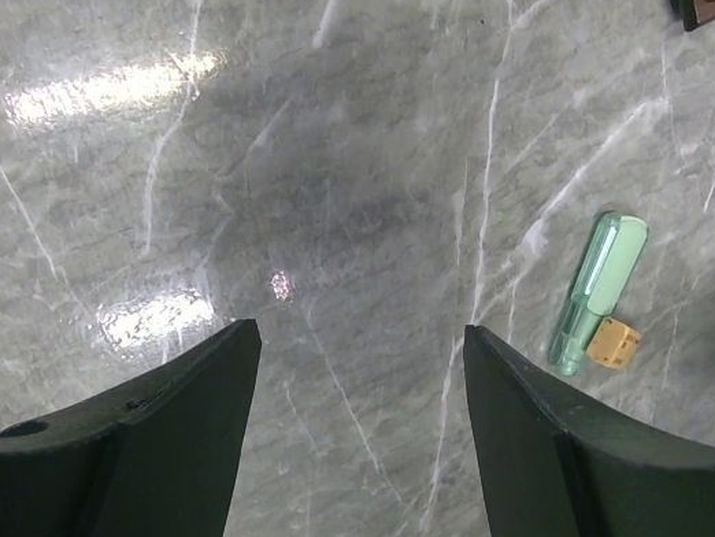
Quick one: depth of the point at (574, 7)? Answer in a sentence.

The distance from the camera to the point at (574, 7) is 225 millimetres.

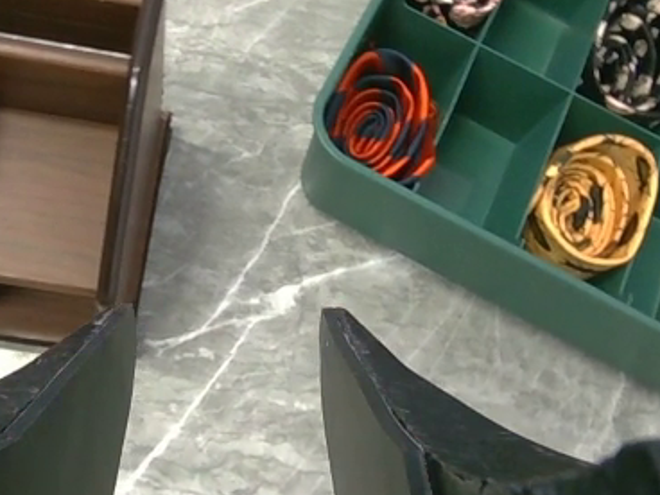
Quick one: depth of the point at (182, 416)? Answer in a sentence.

The distance from the camera to the point at (182, 416) is 368 millimetres.

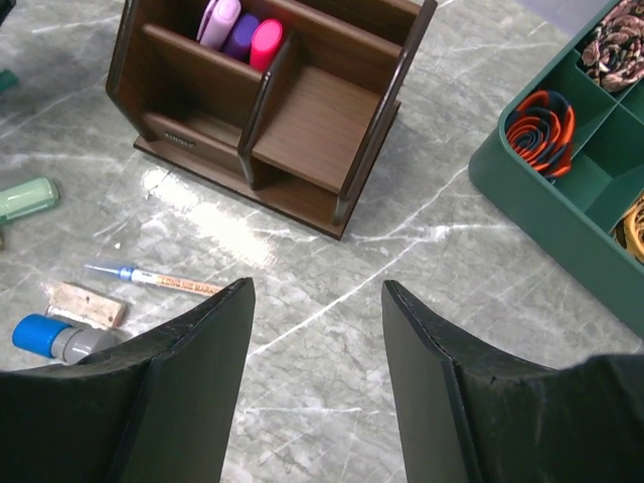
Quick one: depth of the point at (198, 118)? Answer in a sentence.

The distance from the camera to the point at (198, 118) is 350 millimetres.

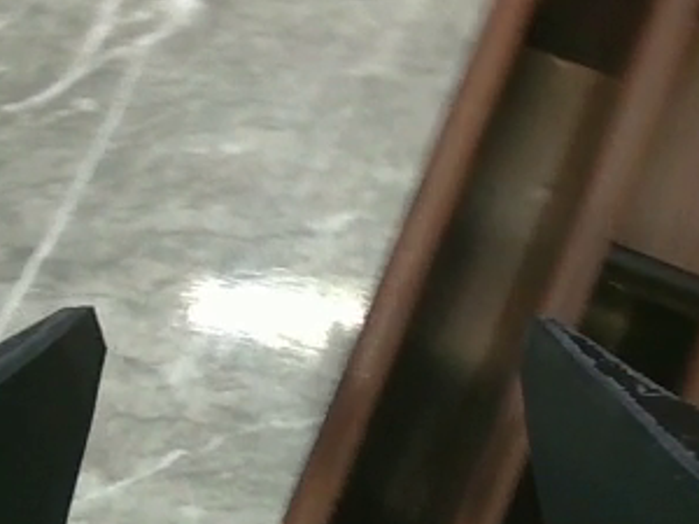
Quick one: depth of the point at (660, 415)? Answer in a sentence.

The distance from the camera to the point at (660, 415) is 100 millimetres.

